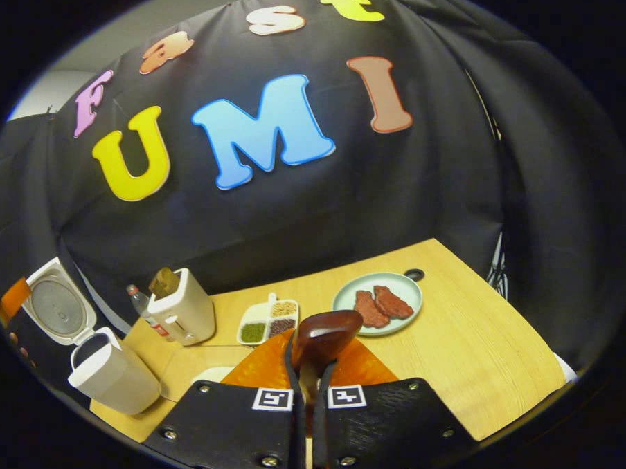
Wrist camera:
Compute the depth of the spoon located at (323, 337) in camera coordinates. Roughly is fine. ~0.08 meters
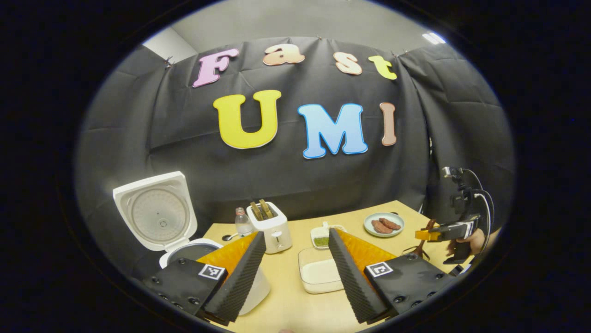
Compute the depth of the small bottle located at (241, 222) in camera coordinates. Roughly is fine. ~0.54 meters
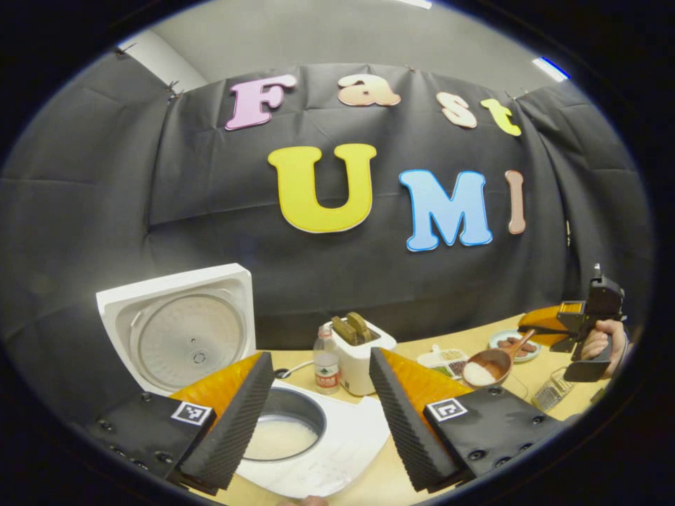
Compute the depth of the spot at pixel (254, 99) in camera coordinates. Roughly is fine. ~0.65 meters
